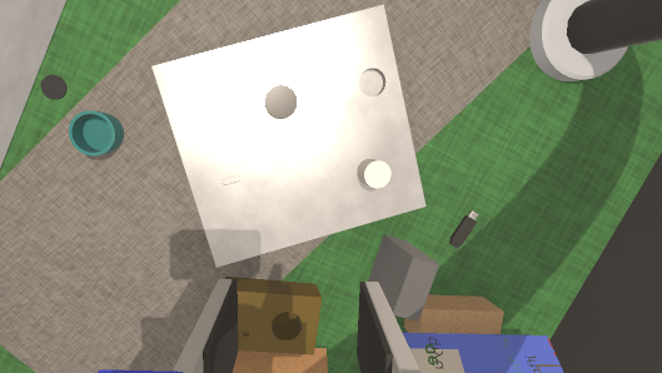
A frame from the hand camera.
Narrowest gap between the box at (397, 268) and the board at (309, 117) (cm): 2 centimeters
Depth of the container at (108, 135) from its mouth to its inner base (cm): 2 centimeters
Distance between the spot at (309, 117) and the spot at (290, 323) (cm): 20 centimeters
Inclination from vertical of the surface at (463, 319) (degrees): 90 deg
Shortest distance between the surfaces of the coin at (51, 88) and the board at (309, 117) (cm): 8 centimeters
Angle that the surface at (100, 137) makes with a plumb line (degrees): 90 deg
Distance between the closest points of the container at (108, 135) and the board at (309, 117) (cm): 4 centimeters
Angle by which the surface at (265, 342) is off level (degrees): 0 deg
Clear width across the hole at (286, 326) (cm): 3 centimeters
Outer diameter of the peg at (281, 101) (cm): 3 centimeters
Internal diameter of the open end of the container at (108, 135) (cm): 3 centimeters
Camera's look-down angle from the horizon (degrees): 76 deg
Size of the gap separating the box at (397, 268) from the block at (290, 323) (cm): 5 centimeters
